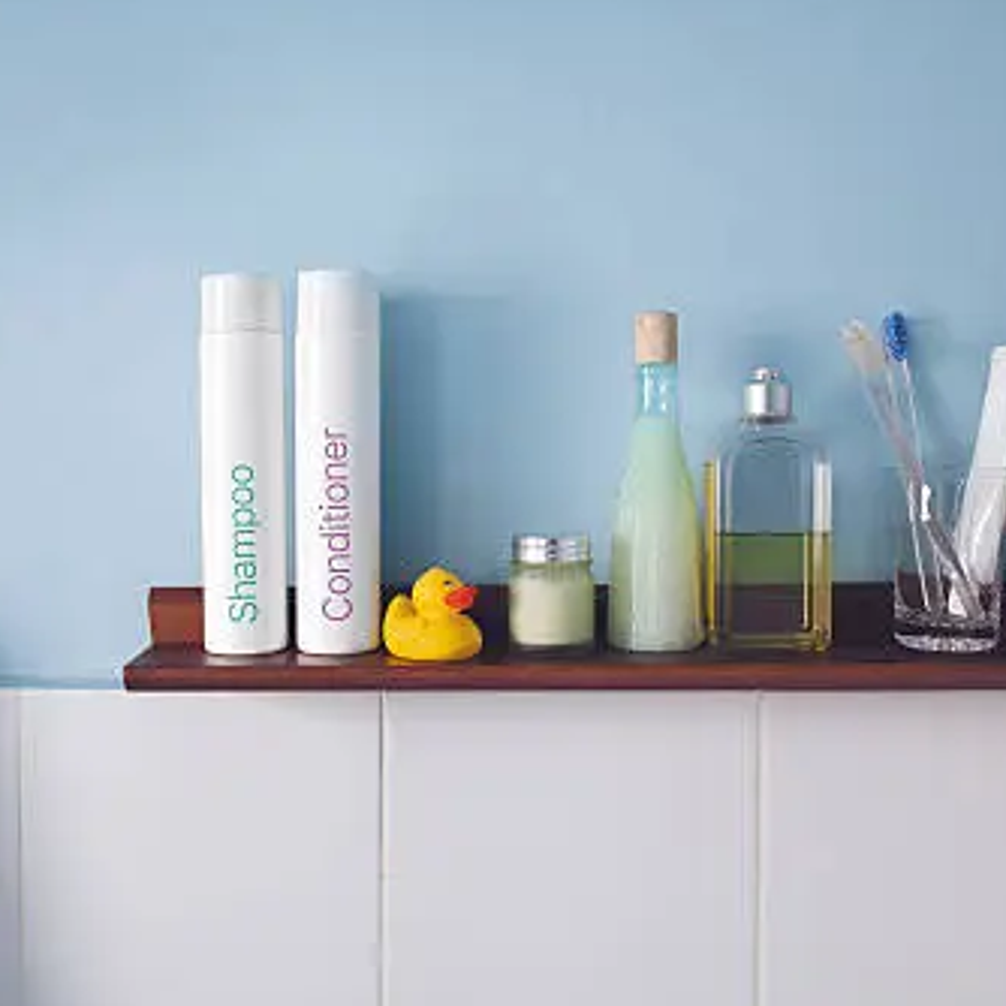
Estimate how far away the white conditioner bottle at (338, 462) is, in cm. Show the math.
Edges: (338, 270), (335, 657)
Actual span across the view ≈ 24.6 cm
Apparent span = √((338 - 335)² + (657 - 270)²) = 387 px
Focal length ≈ 1460 px
Depth = focal length × actual span / apparent span = 1460 × 24.6 / 387 = 92.8 cm
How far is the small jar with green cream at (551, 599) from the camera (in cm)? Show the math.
Edges: (551, 535), (551, 650)
Actual span across the view ≈ 7.4 cm
Apparent span = 650 - 535 = 115 px
Depth = focal length × actual span / apparent span = 1460 × 7.4 / 115 = 93.9 cm
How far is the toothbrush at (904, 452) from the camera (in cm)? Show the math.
Edges: (856, 320), (967, 618)
Actual span across the view ≈ 20.9 cm
Apparent span = √((967 - 856)² + (618 - 320)²) = 318 px
Depth = focal length × actual span / apparent span = 1460 × 20.9 / 318 = 96.0 cm
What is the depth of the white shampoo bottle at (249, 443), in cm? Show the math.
Edges: (239, 273), (246, 655)
Actual span across the view ≈ 24.3 cm
Apparent span = √((246 - 239)² + (655 - 273)²) = 382 px
Depth = focal length × actual span / apparent span = 1460 × 24.3 / 382 = 92.9 cm
